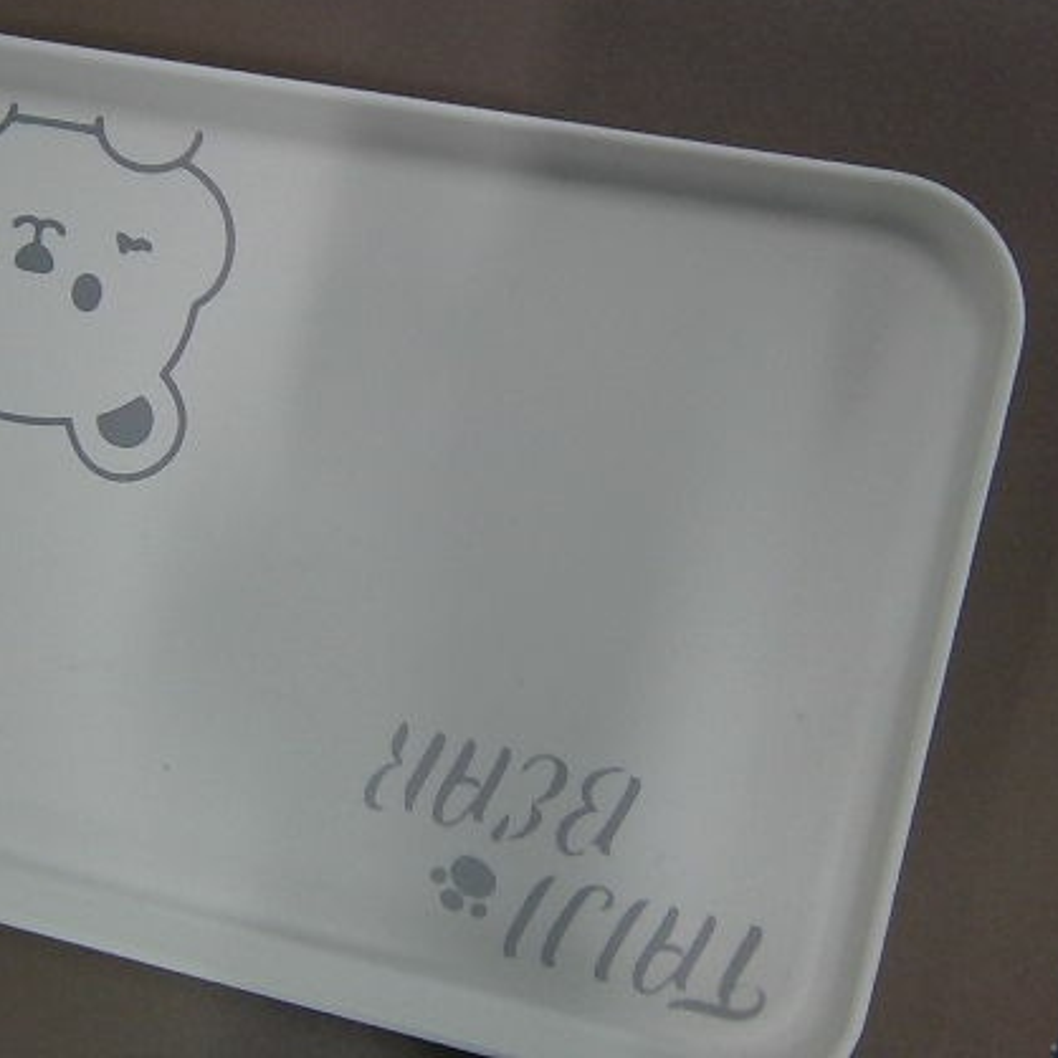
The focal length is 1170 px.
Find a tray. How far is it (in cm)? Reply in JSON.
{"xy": [355, 553], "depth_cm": 29.1}
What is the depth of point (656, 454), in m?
0.278
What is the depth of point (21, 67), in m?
0.294
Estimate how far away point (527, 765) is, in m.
0.287
